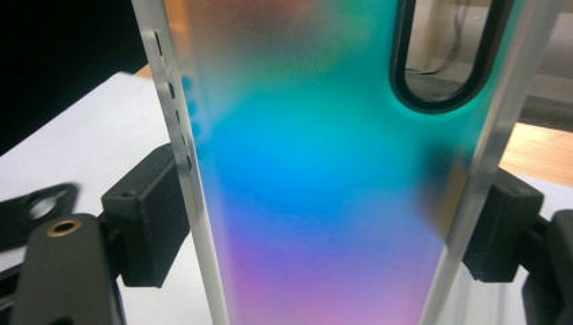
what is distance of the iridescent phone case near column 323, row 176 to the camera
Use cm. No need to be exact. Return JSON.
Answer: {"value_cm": 7}
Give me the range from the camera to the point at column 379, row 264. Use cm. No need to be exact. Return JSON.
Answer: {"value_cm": 9}
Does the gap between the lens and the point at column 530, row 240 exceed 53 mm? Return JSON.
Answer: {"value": true}
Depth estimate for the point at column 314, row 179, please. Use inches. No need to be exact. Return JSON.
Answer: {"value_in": 3}
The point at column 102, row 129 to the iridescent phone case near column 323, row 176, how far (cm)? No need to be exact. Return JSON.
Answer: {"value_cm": 50}
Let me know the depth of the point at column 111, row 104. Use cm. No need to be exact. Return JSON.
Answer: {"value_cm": 51}
